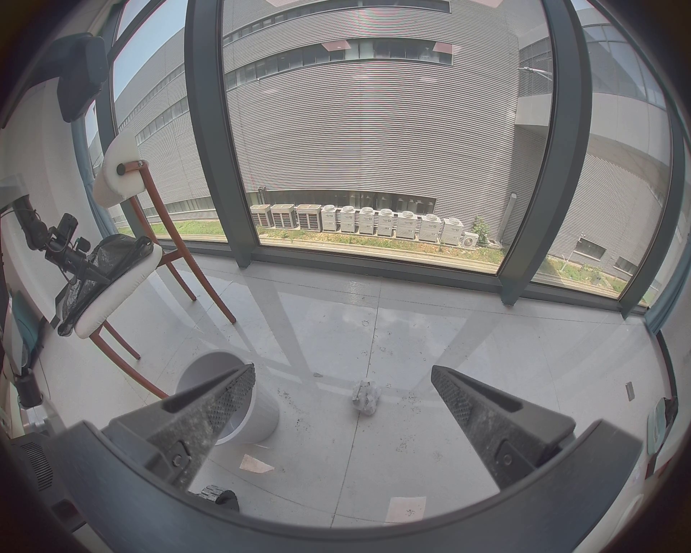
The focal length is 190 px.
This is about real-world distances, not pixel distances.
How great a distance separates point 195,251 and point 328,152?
1.163 metres

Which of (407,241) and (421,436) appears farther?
(407,241)

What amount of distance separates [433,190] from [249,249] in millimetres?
1000

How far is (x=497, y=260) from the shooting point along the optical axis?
762 millimetres

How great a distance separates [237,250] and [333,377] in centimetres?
82.3

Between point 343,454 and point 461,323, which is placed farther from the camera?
point 461,323

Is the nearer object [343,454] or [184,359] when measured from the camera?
[343,454]

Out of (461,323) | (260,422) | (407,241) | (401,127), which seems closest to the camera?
(260,422)

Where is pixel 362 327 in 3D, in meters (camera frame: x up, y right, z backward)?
(-0.179, 0.062, -0.699)

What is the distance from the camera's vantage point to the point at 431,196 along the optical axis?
0.685 m

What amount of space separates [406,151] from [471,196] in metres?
0.314

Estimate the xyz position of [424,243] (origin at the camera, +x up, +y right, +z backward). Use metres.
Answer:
(0.172, 0.363, -0.819)

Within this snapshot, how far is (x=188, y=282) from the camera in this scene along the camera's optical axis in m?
0.941

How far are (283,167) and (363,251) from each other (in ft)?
1.810

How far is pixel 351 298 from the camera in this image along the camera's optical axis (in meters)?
0.810

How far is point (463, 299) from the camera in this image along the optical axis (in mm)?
764

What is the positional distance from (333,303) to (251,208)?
0.691 metres

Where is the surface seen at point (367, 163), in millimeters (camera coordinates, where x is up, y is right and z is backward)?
(465, 84, -671)

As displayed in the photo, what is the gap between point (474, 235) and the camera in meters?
0.729

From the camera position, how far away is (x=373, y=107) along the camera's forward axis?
0.525 meters

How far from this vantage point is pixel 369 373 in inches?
22.52

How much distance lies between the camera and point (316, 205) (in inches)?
33.00

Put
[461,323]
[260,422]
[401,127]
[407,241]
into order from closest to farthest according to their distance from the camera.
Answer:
[260,422], [401,127], [461,323], [407,241]
